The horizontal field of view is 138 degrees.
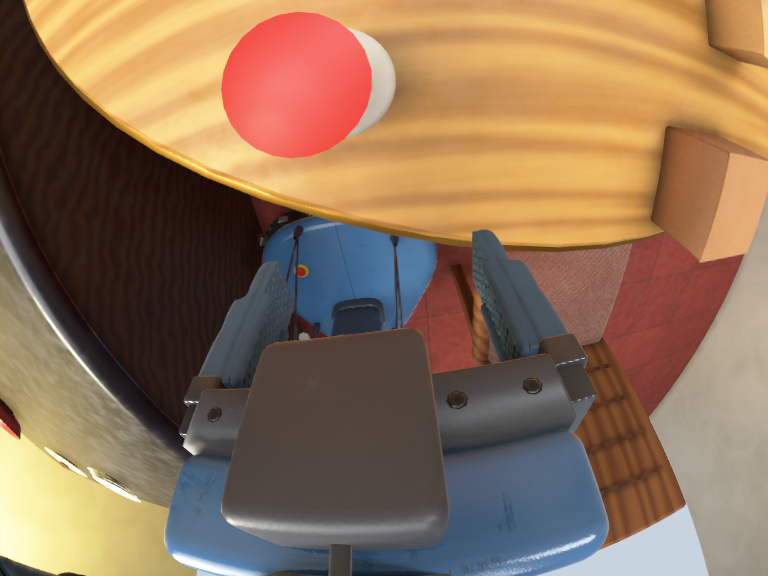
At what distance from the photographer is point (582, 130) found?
255 mm

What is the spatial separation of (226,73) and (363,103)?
1.63 inches

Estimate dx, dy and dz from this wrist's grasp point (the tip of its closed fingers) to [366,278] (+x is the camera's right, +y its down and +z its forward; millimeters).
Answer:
(-52, -21, 854)

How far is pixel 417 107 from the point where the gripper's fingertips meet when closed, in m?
0.180

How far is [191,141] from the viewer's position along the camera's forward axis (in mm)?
256

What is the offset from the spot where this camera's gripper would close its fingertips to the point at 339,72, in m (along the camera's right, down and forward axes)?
(-0.008, -0.047, -0.088)

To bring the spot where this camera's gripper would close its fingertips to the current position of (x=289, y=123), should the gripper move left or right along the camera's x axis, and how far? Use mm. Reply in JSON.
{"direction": "left", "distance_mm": 22}

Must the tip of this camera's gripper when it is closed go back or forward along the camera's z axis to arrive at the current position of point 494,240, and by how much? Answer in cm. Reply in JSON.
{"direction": "back", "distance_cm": 2.3}

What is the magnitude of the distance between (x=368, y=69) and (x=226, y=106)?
42 millimetres

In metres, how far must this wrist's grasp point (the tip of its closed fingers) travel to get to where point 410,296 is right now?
0.907

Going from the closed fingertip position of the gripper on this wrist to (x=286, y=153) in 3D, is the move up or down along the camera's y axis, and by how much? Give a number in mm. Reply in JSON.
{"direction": "up", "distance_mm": 30}

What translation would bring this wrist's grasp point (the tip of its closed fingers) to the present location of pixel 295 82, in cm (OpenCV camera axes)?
(-2.0, -4.4, -8.8)

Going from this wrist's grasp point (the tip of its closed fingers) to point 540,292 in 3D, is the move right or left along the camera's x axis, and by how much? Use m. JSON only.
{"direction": "right", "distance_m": 0.058}

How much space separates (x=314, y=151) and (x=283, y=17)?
4.1 centimetres

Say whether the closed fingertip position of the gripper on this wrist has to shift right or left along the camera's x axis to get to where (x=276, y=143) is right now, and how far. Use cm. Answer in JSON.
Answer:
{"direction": "left", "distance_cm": 2.8}

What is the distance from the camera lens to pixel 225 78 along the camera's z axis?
0.070m

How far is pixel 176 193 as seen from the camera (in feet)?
2.171

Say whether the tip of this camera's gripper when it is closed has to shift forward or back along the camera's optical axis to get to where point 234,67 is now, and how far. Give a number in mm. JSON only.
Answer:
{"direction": "back", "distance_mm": 90}

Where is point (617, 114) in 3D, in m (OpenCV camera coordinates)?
(0.246, -0.183, 0.239)

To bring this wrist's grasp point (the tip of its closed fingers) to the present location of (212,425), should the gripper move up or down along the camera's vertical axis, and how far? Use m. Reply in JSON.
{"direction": "down", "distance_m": 0.045}
